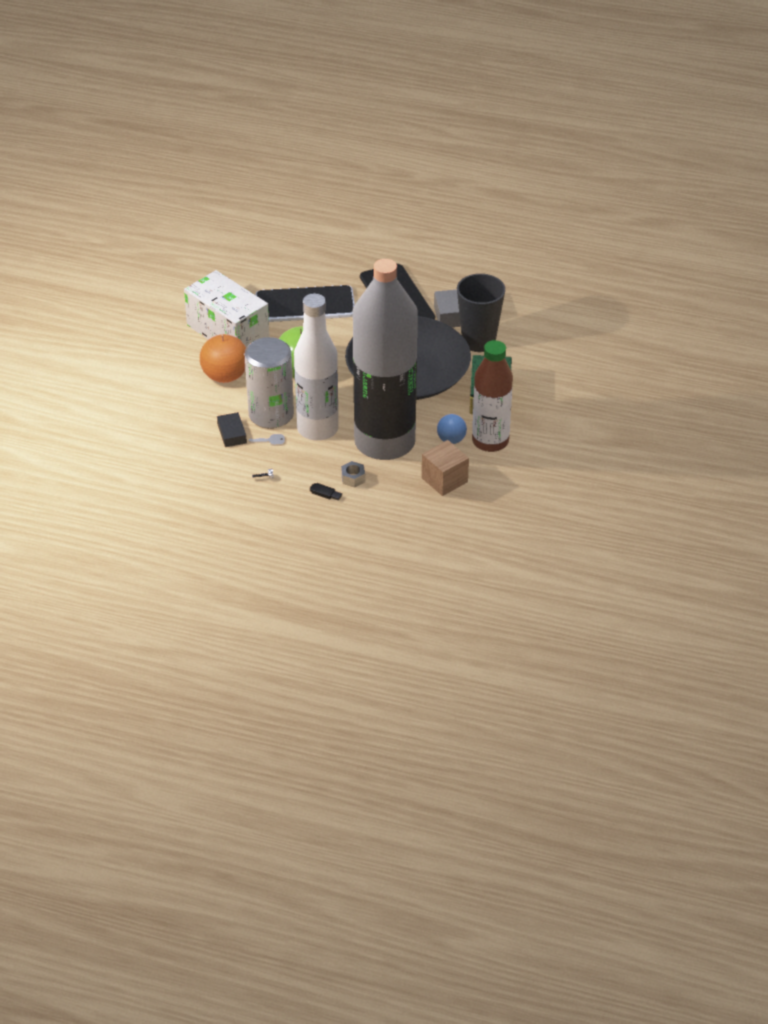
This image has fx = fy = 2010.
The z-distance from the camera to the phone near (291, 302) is 3.09 meters.
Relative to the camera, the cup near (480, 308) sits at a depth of 2.94 meters.
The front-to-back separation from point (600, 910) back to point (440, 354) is 0.69 meters.
